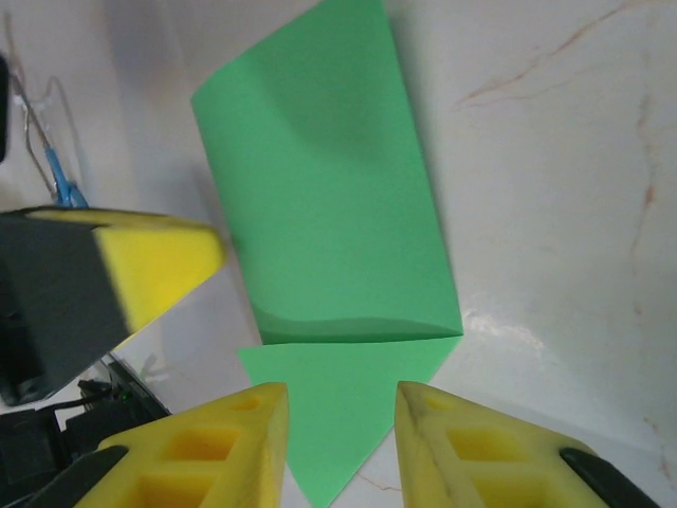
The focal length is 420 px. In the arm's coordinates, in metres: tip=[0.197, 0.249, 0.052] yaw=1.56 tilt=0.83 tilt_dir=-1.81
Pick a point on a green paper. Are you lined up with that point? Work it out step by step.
Green paper: at (342, 385)
Where the gripper would land if lowered vertically: (446, 341)
Offset right in the picture ≈ -0.042 m
Offset up in the picture ≈ -0.035 m
Picture right, in the arm's axes = (cos(yaw), sin(yaw)) = (cos(1.56), sin(1.56)) = (0.011, 1.000)
Picture up, in the arm's axes = (-sin(yaw), cos(yaw)) = (-1.000, 0.011)
Move = offset right × picture right + offset up × picture up = -0.042 × (0.011, 1.000) + (-0.035) × (-1.000, 0.011) = (0.035, -0.042) m
Goal = tip + move = (0.197, 0.249) + (0.035, -0.042) = (0.232, 0.207) m
Distance to move = √(0.035² + (-0.042)²) = 0.055 m
Lined up (within 0.02 m)? 0.055 ≥ 0.02, so no
